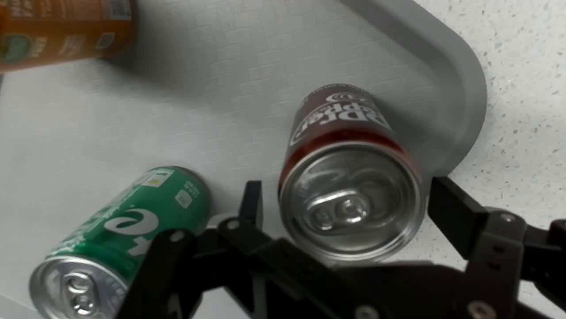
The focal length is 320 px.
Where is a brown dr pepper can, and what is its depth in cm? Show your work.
Position in the image: (352, 196)
Edges: (281, 217), (398, 144)
Apparent size = √((398 - 281)² + (217 - 144)²) = 138 px
Physical size ≈ 5.2 cm
Distance = focal length · physical size / apparent size = 320 · 5.2 / 138 = 12.1 cm
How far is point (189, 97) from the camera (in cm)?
22.0
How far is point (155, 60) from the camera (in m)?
0.212
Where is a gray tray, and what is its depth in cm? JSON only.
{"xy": [187, 104], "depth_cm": 22.2}
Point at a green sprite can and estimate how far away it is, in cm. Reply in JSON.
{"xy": [81, 279], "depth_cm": 14.9}
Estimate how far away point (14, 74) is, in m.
0.224
